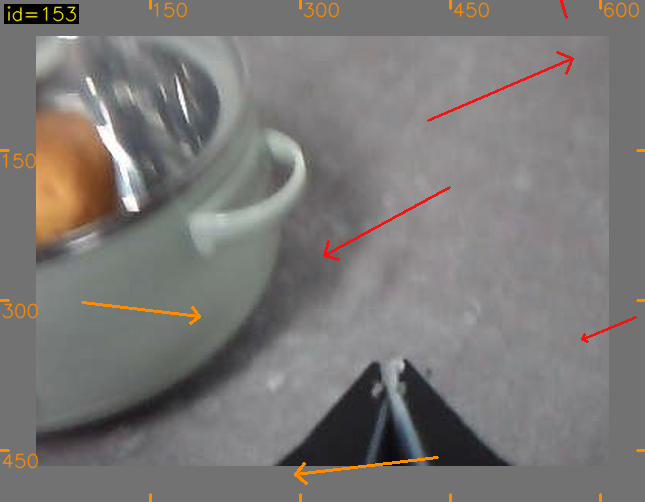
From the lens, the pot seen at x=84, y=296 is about 30.7 cm away.
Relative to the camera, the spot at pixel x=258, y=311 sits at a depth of 43.7 cm.
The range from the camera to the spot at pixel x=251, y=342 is 42.1 cm.
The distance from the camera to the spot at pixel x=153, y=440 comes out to 38.1 cm.
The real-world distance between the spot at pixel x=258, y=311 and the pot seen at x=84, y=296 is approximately 14.5 cm.
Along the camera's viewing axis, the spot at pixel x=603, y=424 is 36.4 cm out.
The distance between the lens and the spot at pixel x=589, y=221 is 46.7 cm.
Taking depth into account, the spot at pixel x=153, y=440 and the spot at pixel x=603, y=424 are 23.9 cm apart.
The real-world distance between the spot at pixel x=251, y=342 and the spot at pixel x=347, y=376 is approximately 6.3 cm.
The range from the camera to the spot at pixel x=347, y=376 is 39.9 cm.
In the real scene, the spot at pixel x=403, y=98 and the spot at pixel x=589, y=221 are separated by 19.5 cm, point to point.
